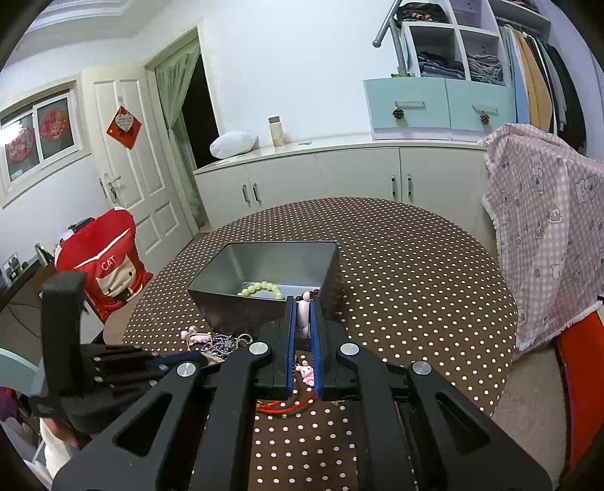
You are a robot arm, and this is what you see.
| lens-to-spot at pixel [415, 319] distance | 210 mm |
| range to the spot at pixel [275, 150] | 1189 mm |
| the spot at pixel [435, 250] depth value | 294 mm |
| the spot at pixel [250, 356] or the spot at pixel [201, 143] in front | the spot at pixel [250, 356] |
| the spot at pixel [125, 147] distance from viewpoint | 1385 mm |
| distance between the spot at pixel [275, 150] and the spot at pixel [415, 319] | 1174 mm |
| the spot at pixel [329, 46] z-depth | 1004 mm |
